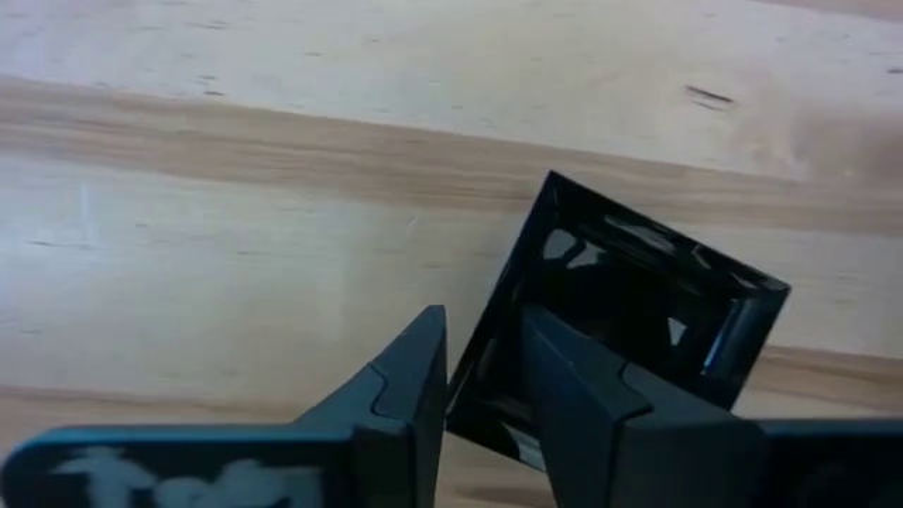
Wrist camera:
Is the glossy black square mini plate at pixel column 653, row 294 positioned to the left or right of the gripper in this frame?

Right.

